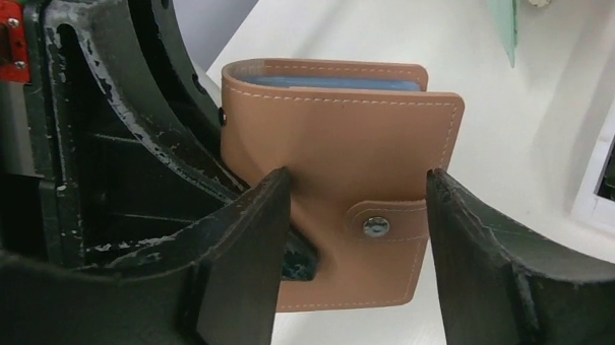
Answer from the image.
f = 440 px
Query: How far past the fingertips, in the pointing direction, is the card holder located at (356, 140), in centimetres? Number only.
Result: 0.6
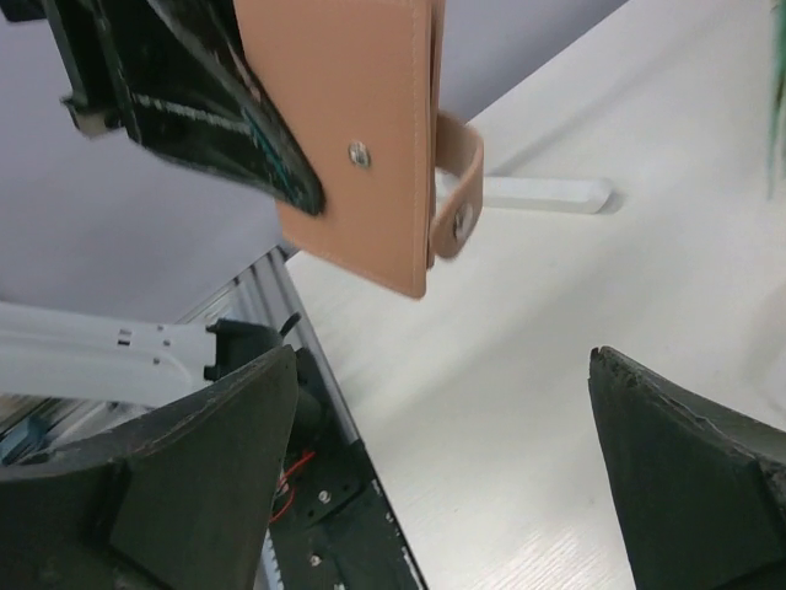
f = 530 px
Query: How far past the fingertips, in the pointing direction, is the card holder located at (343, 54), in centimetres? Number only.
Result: 6.7
